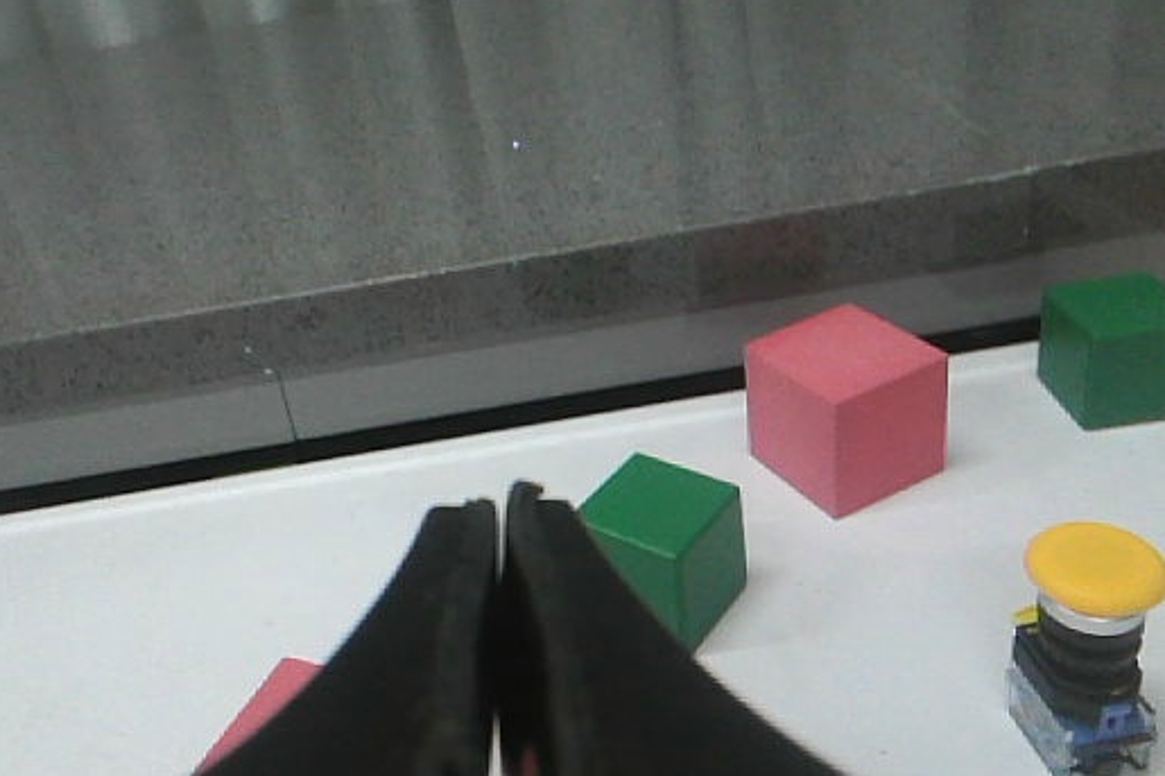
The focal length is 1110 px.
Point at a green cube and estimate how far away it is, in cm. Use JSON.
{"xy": [663, 521], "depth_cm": 41.5}
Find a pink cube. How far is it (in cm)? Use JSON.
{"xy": [844, 390], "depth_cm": 45.6}
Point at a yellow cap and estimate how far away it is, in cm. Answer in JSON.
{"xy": [1100, 571], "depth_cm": 32.9}
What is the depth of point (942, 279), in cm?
55.2
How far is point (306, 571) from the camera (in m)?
0.502
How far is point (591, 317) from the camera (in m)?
0.544
